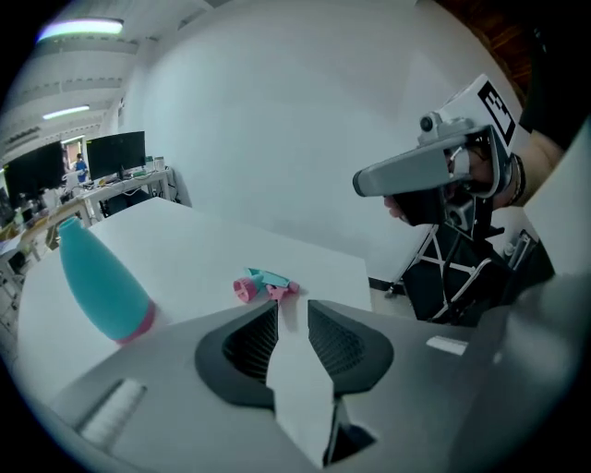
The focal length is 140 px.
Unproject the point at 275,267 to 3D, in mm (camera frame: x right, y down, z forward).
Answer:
(-34, 59, 242)

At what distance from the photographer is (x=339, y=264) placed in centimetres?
27.0

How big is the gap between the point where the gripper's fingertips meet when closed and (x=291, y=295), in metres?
0.097

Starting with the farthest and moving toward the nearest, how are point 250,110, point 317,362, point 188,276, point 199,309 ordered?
point 250,110, point 188,276, point 199,309, point 317,362

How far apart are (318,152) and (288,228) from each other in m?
0.597

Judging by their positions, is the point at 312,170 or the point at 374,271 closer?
the point at 312,170

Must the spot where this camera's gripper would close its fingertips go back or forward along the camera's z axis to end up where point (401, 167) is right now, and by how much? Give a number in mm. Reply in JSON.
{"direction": "back", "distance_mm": 27}

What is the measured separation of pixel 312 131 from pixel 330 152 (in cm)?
17.1

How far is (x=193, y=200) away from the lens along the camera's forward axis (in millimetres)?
1312

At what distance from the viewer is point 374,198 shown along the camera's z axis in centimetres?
81.4

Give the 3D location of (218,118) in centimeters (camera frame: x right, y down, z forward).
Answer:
(-60.3, -91.1, 82.9)

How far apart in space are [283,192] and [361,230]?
0.627m

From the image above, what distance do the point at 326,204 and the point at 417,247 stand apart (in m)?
0.761

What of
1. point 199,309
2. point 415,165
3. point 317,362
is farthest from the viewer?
point 199,309

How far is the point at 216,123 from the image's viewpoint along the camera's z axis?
852 millimetres

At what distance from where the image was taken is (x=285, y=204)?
102.3cm

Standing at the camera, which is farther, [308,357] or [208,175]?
[208,175]

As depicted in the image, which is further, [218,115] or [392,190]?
[218,115]

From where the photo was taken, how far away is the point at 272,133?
80.1 cm

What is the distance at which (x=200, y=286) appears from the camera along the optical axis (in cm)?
17.8

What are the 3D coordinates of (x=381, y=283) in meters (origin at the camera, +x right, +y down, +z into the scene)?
(0.780, 0.442, 1.100)

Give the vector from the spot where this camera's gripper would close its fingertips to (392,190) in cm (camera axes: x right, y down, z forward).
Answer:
(6.9, -8.8, -1.5)

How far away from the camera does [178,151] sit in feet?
3.523

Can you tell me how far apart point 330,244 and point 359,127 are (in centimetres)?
82.0

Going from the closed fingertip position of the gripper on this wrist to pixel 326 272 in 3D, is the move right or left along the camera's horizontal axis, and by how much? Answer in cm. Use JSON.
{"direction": "right", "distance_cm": 5.0}

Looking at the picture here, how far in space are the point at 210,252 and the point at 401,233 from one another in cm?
110.7

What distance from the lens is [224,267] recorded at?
8.70 inches
